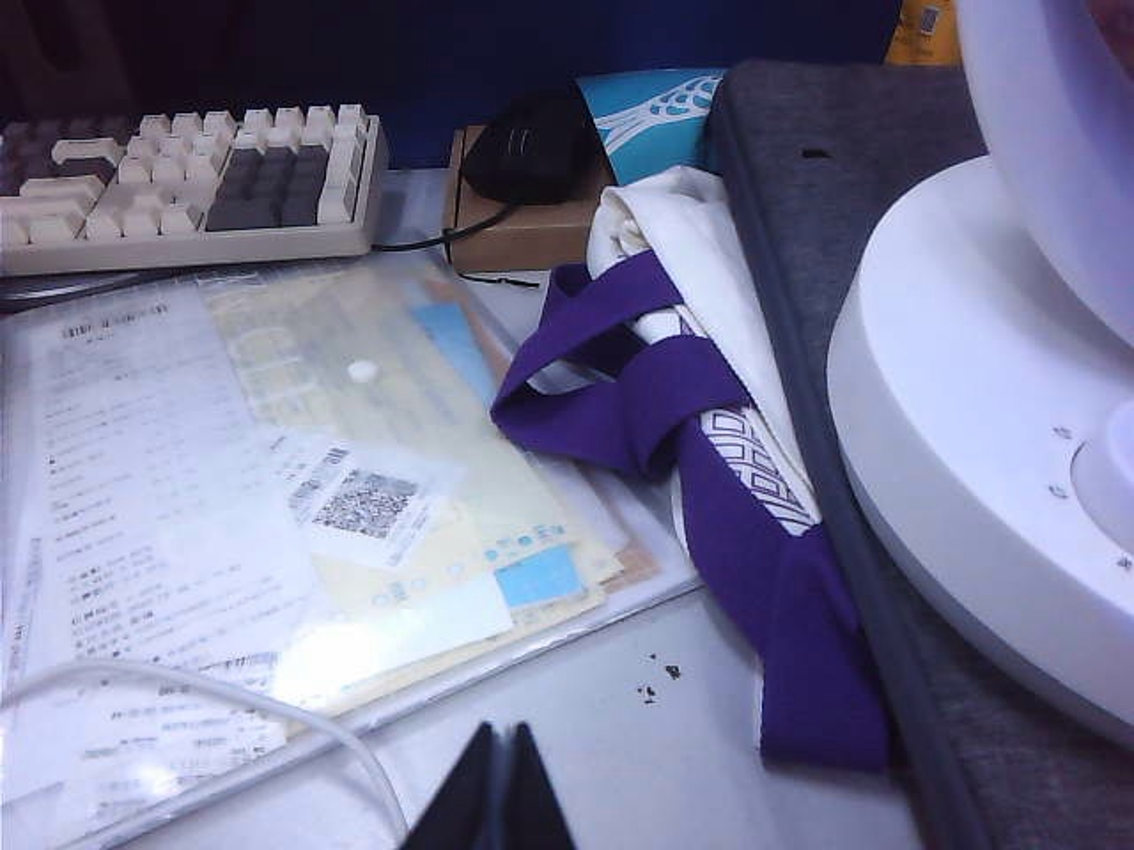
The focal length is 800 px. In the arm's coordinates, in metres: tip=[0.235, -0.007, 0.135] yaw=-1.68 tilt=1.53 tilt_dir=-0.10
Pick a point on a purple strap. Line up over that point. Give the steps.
Purple strap: pixel (709, 461)
Spot straight below the gripper: below the image
Offset right in the image ≈ 0.045 m
Offset up in the image ≈ 0.155 m
Image right, in the arm's axes = (cos(yaw), sin(yaw)) = (cos(-1.68), sin(-1.68)) = (-0.109, -0.994)
Image up, in the arm's axes = (-sin(yaw), cos(yaw)) = (0.994, -0.109)
Move = offset right * image right + offset up * image up = 0.045 * (-0.109, -0.994) + 0.155 * (0.994, -0.109) = (0.149, -0.062) m
Target = tip + move = (0.235, -0.007) + (0.149, -0.062) = (0.384, -0.069) m
Distance to move = sqrt(0.149^2 + (-0.062)^2) = 0.161 m
Lined up before moving (within 0.02 m)? 0.161 >= 0.02, so no
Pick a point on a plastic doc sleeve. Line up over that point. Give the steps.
Plastic doc sleeve: pixel (268, 498)
Spot straight below the gripper: below the image
Offset right in the image ≈ -0.112 m
Offset up in the image ≈ 0.169 m
Image right, in the arm's axes = (cos(yaw), sin(yaw)) = (cos(-1.68), sin(-1.68)) = (-0.109, -0.994)
Image up, in the arm's axes = (-sin(yaw), cos(yaw)) = (0.994, -0.109)
Move = offset right * image right + offset up * image up = -0.112 * (-0.109, -0.994) + 0.169 * (0.994, -0.109) = (0.180, 0.093) m
Target = tip + move = (0.235, -0.007) + (0.180, 0.093) = (0.415, 0.086) m
Distance to move = sqrt(0.180^2 + 0.093^2) = 0.203 m
Lined up before moving (within 0.02 m)? 0.203 >= 0.02, so no
